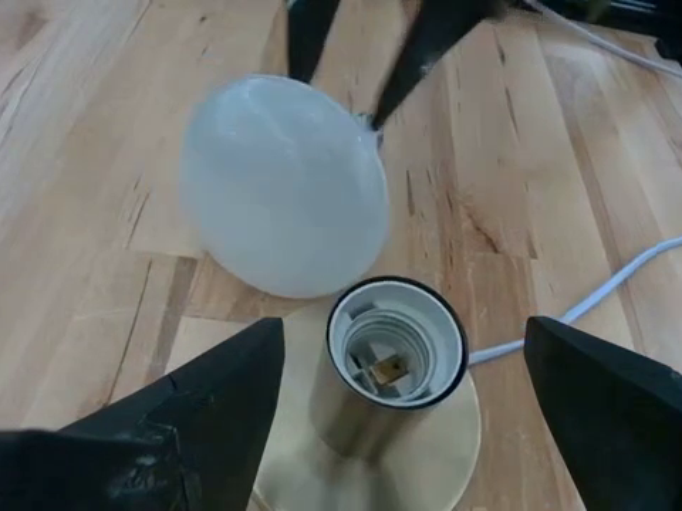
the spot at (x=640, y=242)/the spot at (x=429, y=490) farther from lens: The spot at (x=640, y=242)
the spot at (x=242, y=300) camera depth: 0.216 m
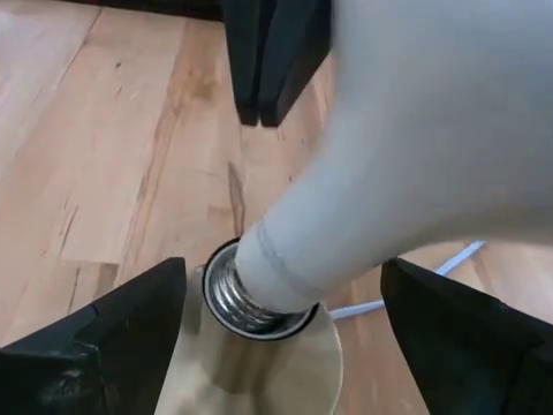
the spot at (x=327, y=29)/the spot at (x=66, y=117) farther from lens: The spot at (x=66, y=117)
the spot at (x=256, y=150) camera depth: 0.288 m
